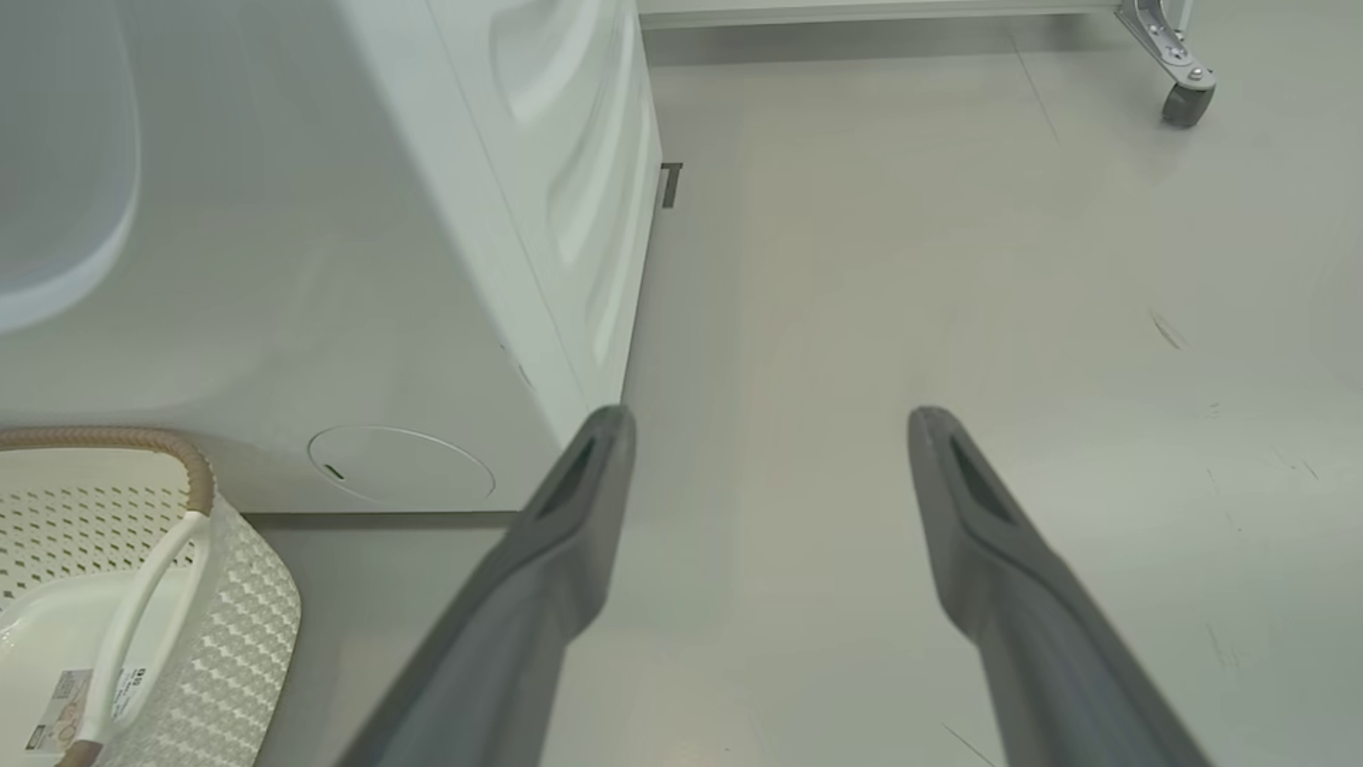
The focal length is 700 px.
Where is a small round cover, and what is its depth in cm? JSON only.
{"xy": [400, 464], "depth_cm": 40.7}
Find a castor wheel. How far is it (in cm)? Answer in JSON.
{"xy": [1183, 104], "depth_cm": 69.7}
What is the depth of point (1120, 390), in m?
0.514
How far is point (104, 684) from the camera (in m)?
0.276
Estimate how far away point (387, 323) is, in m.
0.311
